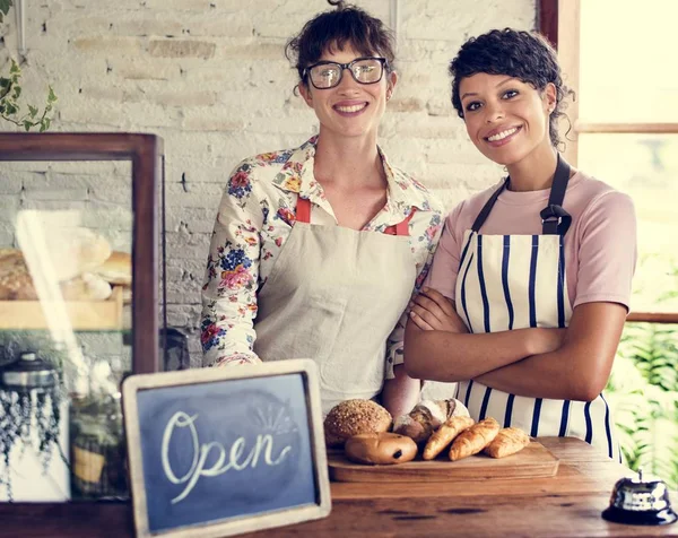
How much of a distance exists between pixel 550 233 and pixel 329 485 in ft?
3.11

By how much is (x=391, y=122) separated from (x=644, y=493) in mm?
1841

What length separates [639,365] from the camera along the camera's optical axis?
3.01m

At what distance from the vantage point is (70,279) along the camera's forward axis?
1150mm

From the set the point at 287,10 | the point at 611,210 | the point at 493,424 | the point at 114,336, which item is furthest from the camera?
the point at 287,10

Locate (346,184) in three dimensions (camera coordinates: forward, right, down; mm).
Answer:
(2246, 20, -227)

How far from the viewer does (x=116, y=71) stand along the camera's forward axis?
270 centimetres

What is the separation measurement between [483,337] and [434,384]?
0.88m

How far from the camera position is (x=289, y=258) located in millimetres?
2135

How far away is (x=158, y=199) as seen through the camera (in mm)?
1157

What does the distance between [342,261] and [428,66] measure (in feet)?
3.18

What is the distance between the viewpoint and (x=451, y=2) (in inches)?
110

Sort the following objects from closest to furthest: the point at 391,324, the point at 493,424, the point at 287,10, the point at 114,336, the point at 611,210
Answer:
1. the point at 114,336
2. the point at 493,424
3. the point at 611,210
4. the point at 391,324
5. the point at 287,10

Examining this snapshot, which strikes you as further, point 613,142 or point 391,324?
point 613,142

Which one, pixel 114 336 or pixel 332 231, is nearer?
pixel 114 336

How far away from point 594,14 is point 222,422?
242 cm

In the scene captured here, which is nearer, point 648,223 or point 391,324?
point 391,324

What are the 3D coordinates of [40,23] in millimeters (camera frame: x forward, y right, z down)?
(2674, -960, -789)

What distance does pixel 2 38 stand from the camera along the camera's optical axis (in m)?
2.67

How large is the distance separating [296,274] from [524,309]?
0.58 meters

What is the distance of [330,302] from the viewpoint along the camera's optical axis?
85.0 inches

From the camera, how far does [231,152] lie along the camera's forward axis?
8.96ft

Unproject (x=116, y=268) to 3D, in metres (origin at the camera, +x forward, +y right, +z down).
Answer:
(1.15, -0.31, 0.00)
